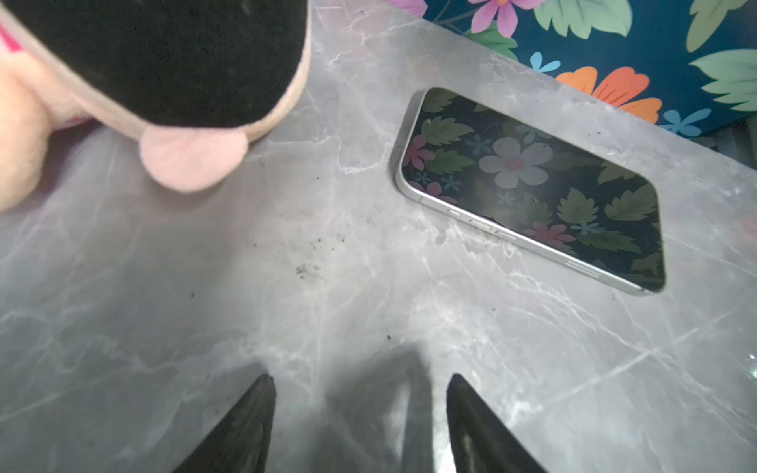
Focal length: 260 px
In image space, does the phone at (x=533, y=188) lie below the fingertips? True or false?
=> False.
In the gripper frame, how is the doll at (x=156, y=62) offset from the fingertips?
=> Left: 5.4 centimeters; up: 9.6 centimeters; forward: 2.2 centimeters.
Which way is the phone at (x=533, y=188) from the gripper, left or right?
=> Right.
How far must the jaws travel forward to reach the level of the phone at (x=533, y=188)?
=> Around 7.4 centimeters.
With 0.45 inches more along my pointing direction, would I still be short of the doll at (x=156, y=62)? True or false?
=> True.
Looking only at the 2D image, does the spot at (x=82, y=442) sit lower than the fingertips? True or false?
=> True.
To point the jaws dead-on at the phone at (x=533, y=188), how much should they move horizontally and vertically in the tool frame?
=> Right: 9.2 centimeters; up: 4.8 centimeters.
